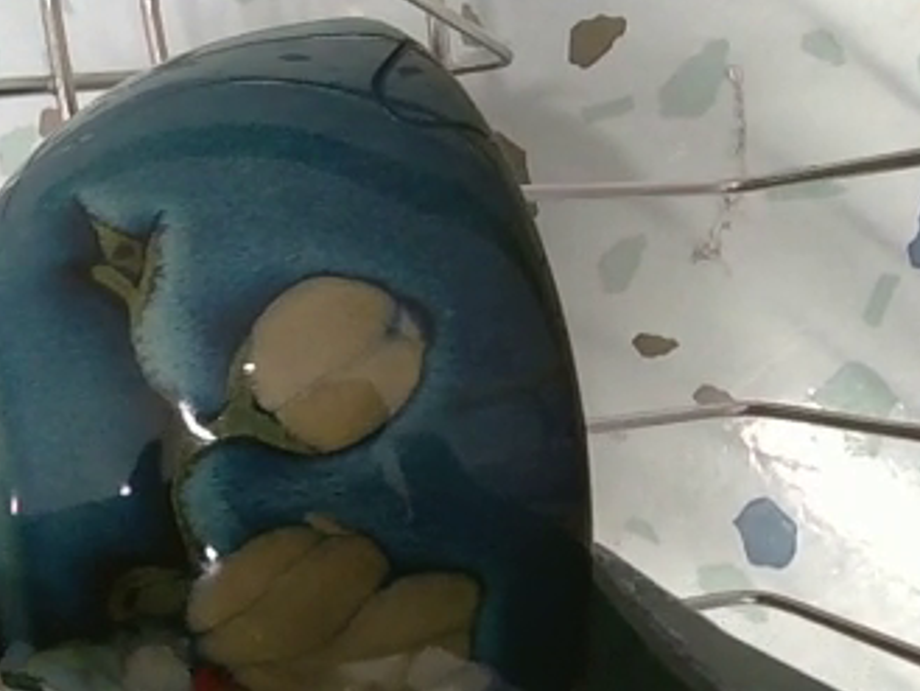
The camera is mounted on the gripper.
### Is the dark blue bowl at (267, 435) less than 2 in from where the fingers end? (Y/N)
Y

